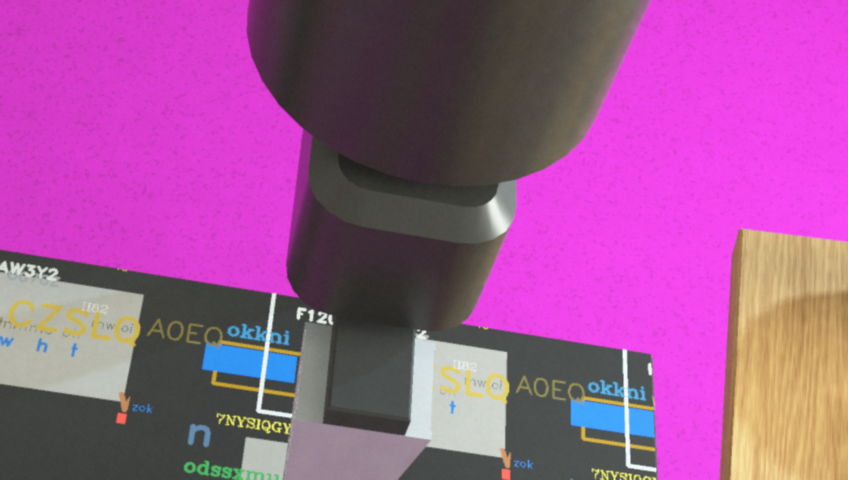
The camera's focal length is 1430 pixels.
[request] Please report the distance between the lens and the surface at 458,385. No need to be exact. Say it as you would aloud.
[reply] thirty-six centimetres
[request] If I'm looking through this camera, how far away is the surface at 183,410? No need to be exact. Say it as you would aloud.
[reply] thirty-four centimetres
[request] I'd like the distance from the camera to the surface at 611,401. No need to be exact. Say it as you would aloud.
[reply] thirty-six centimetres
